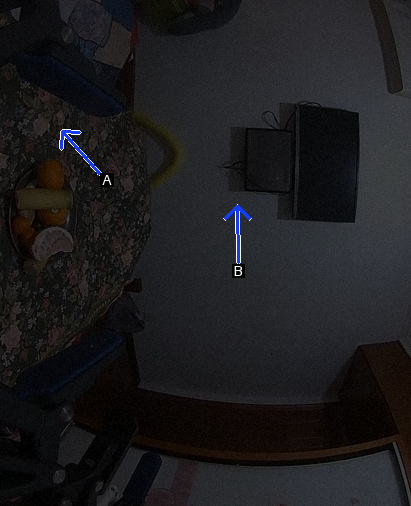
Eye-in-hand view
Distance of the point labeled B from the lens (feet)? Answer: Approx. 5.5 ft.
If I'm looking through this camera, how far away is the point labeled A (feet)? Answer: Approx. 1.5 ft.
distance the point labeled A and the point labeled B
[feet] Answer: Approx. 4.3 ft.
